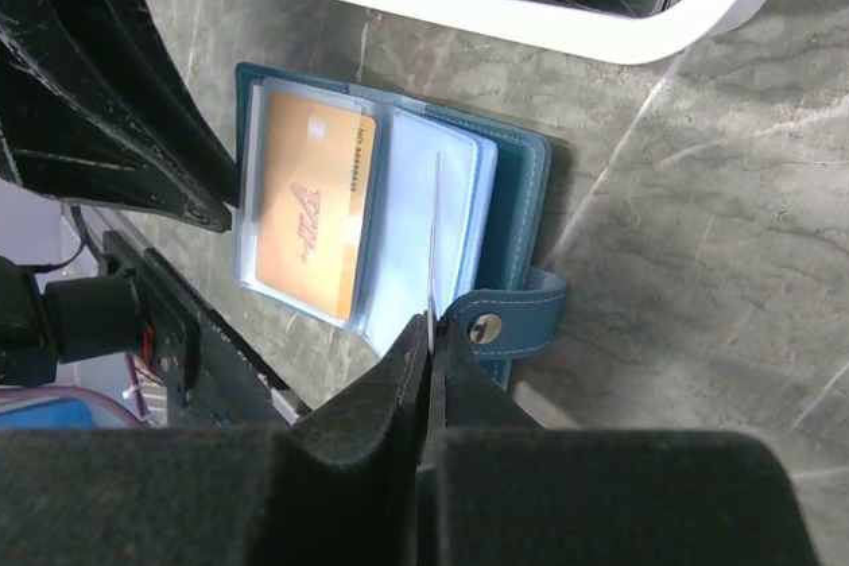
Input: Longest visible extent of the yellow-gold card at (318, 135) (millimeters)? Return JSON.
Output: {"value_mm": 85}
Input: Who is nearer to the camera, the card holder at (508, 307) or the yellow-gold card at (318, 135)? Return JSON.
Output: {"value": "card holder"}
